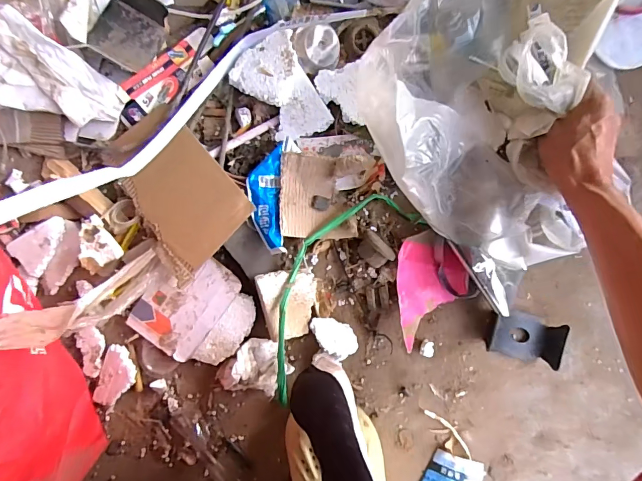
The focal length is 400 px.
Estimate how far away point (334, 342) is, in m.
0.439
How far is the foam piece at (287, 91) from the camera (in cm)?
44.0
